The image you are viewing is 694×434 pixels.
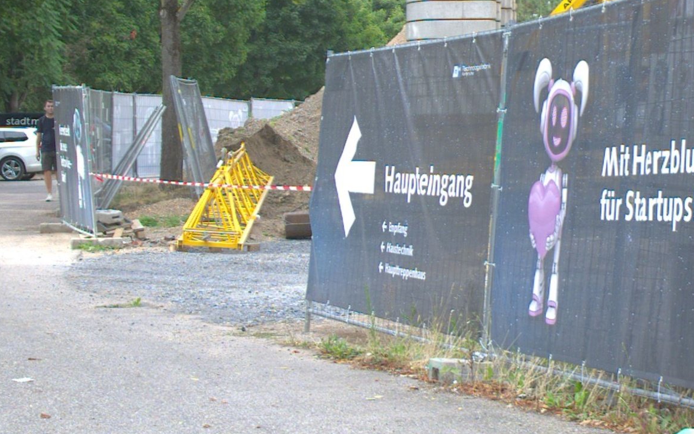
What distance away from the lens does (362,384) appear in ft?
39.2

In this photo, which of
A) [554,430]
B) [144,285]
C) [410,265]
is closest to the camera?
[554,430]

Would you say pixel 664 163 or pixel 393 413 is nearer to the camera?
pixel 664 163

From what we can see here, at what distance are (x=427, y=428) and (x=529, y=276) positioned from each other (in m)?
1.32

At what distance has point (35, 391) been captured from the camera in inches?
460

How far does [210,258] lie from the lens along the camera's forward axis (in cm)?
2313

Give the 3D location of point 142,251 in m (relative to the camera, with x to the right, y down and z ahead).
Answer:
(-2.40, 0.40, 24.20)

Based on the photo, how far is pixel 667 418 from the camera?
905 cm

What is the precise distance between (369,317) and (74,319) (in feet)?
12.0

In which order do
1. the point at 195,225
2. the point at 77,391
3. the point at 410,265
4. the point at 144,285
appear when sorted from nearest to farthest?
the point at 77,391, the point at 410,265, the point at 144,285, the point at 195,225

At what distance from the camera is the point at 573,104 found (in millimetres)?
10470

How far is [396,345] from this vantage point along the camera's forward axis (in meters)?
14.0

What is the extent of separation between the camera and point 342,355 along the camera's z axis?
13.0 metres

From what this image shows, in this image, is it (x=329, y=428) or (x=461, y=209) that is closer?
(x=329, y=428)

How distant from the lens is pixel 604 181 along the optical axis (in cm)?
995

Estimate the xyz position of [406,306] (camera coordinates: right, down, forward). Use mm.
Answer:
(363, 547, 12550)

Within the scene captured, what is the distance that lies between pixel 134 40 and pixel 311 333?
64351 millimetres

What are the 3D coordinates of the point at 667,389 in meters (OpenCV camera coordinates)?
(1.43, 0.76, 9.12)

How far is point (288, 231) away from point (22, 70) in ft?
122

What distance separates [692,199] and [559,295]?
1826 millimetres

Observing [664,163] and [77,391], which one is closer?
[664,163]

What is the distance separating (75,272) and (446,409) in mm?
11070

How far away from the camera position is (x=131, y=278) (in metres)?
20.8
